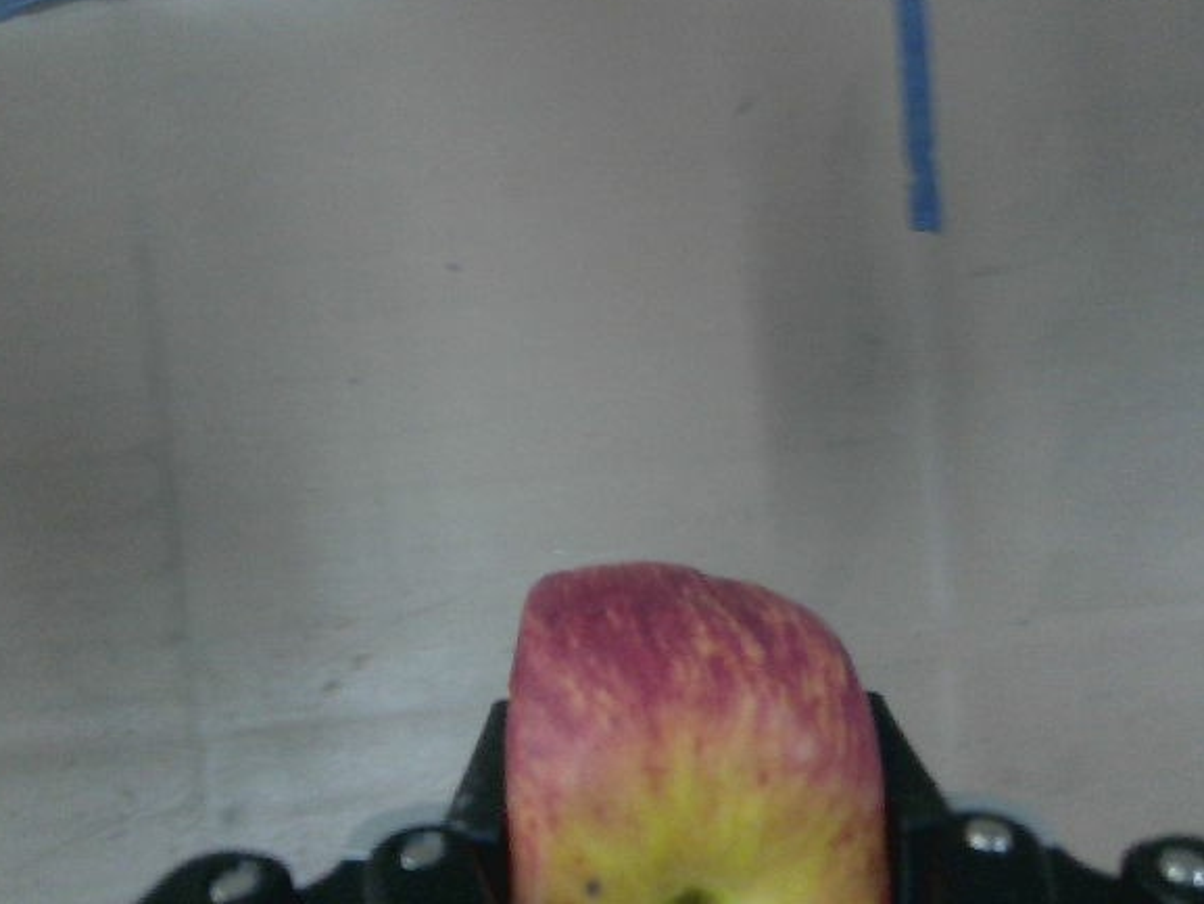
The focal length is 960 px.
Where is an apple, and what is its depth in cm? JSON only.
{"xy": [693, 756], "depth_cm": 11.2}
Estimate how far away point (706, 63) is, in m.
0.310
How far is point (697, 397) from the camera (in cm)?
31.4
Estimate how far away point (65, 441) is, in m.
0.311
